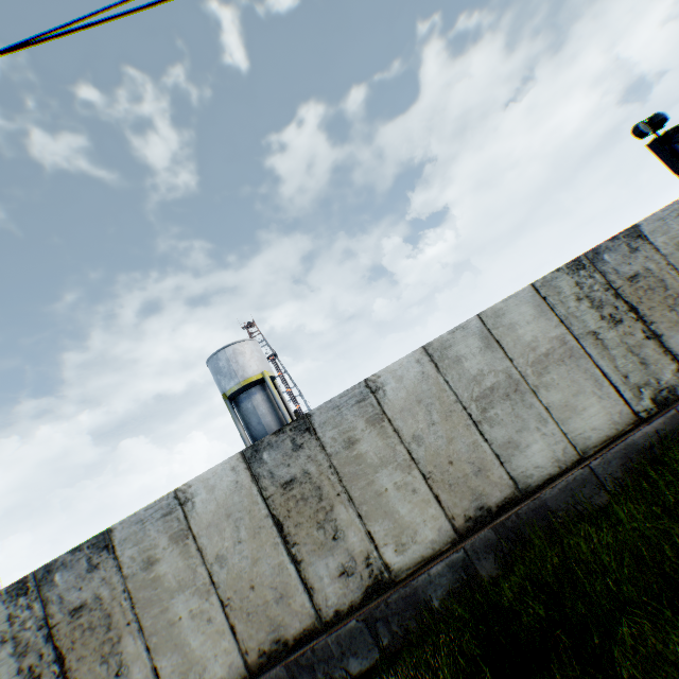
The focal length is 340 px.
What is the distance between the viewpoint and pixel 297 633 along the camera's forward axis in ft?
16.7

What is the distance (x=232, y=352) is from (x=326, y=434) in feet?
65.2

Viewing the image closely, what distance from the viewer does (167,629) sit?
5.16m

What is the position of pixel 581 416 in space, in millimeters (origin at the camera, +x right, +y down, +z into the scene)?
(4120, 1307, 5770)

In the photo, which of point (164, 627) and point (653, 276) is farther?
point (653, 276)

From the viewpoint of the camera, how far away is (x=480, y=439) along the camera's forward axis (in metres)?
5.72

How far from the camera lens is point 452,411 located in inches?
231

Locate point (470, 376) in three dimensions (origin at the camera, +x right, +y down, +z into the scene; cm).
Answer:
(232, 65, 600)

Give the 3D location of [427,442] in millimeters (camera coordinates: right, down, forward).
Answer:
(1478, 1747, 5734)

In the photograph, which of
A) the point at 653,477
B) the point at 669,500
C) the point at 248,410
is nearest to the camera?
the point at 669,500

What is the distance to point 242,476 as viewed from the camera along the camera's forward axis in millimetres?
5688

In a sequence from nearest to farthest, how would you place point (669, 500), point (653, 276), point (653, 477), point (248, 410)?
point (669, 500) < point (653, 477) < point (653, 276) < point (248, 410)

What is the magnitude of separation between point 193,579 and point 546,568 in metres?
5.08

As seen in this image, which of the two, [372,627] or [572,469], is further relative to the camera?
[572,469]

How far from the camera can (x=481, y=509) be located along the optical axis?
5.45 metres

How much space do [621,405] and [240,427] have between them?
21661 mm

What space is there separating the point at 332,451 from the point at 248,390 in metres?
19.3

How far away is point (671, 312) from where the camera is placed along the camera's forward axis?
6.19 meters

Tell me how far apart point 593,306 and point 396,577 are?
5.83 meters

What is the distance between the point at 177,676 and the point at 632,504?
6.91 m

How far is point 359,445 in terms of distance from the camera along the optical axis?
5762 mm

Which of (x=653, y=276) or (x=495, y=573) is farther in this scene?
(x=653, y=276)

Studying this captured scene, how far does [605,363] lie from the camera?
5988mm
